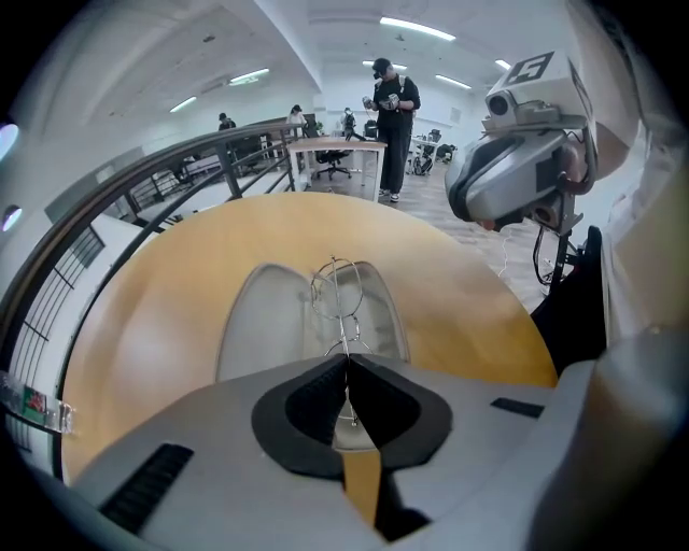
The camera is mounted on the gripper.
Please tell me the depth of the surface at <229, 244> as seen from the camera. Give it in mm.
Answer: About 260 millimeters
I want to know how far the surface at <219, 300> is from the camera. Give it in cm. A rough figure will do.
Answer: About 18 centimeters
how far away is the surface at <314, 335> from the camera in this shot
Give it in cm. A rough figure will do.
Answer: About 15 centimeters
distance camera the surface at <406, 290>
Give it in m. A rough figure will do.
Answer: About 0.20 meters
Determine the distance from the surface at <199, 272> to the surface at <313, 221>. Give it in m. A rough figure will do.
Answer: About 0.22 meters
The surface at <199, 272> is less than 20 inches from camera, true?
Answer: Yes
